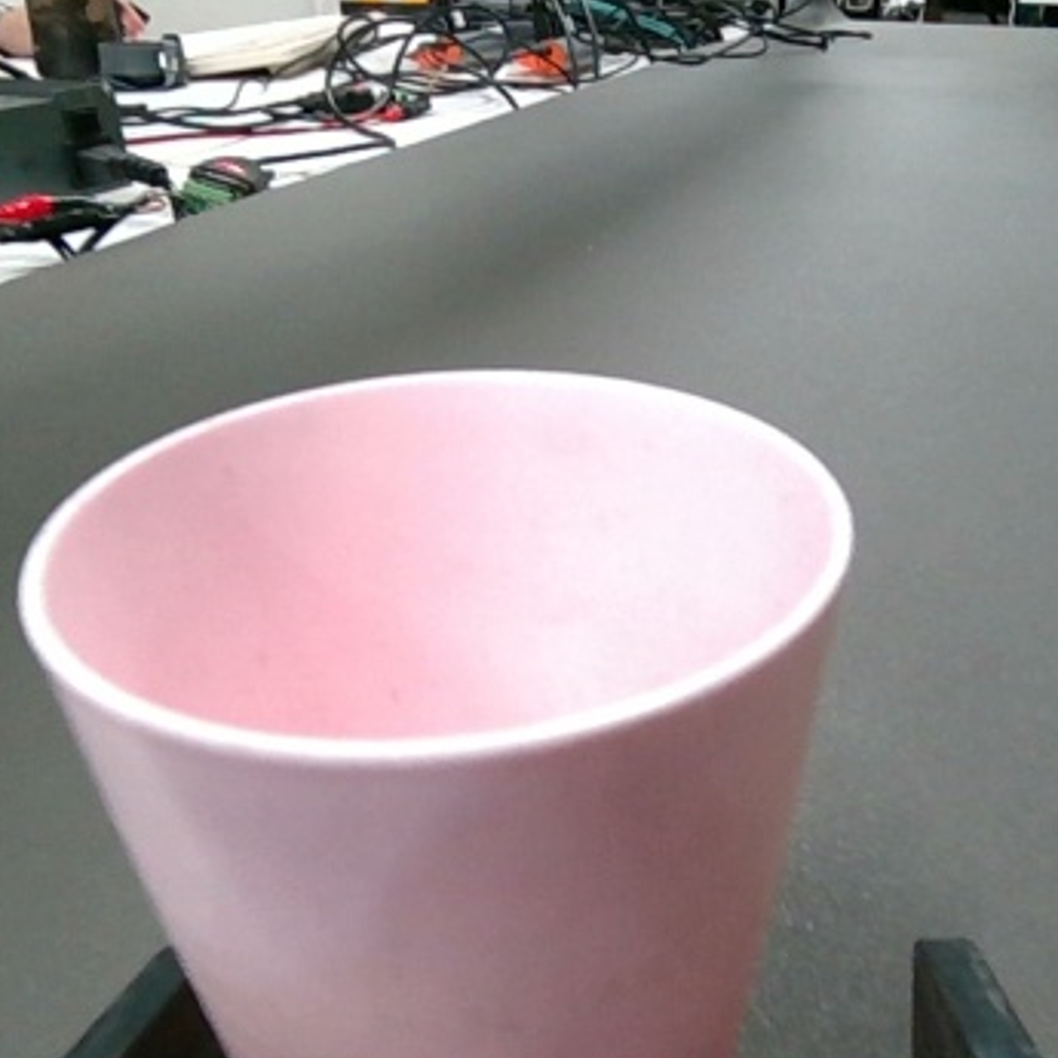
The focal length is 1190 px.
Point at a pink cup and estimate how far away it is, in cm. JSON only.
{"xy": [433, 667], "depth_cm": 15.2}
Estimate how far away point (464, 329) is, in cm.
42.6
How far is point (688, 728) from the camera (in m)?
0.088
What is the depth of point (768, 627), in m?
0.125
